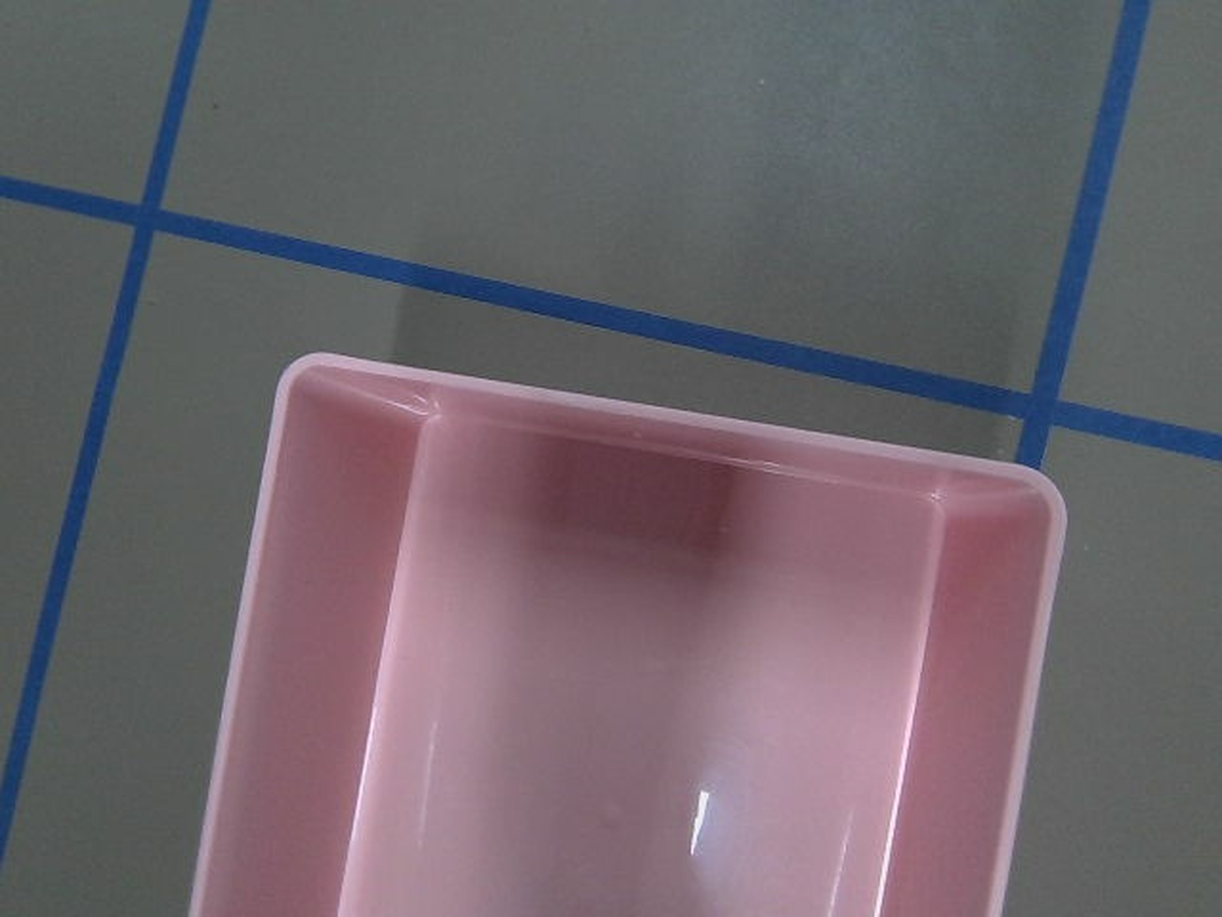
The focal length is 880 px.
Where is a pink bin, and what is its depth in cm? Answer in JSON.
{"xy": [579, 654], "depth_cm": 37.5}
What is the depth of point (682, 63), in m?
0.378
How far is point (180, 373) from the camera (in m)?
0.411
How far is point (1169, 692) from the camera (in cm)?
34.3
